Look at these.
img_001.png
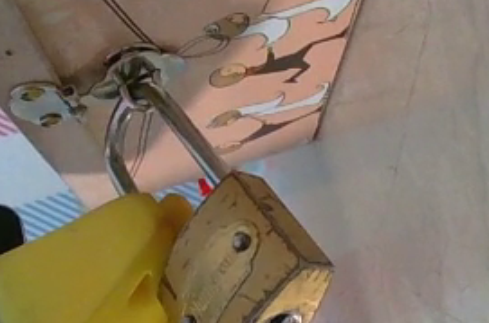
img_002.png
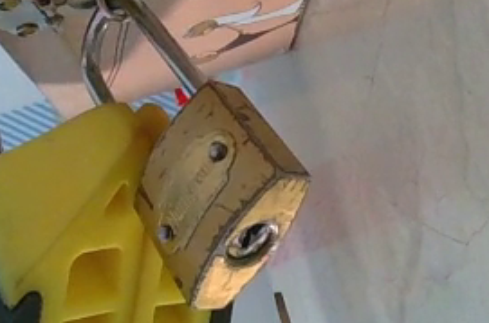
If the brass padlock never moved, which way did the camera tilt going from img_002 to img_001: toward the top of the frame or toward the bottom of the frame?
toward the top of the frame
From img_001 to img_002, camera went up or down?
down
